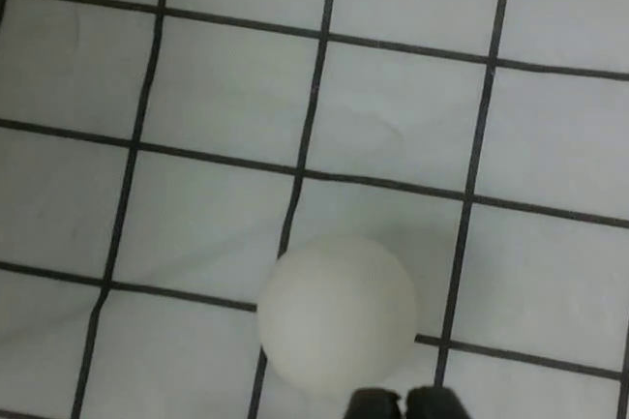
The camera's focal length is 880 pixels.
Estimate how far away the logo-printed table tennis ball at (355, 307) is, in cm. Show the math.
Real size ≈ 4.0 cm
Opposite edges: (260, 339), (414, 288)
Size in the image = √((414 − 260)² + (339 − 288)²) = 162 px
Distance = focal length × real size / size in the image = 880 × 4.0 / 162 = 21.7 cm
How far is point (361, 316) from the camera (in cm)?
20.8
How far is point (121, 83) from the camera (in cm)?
25.1
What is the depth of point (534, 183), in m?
0.238
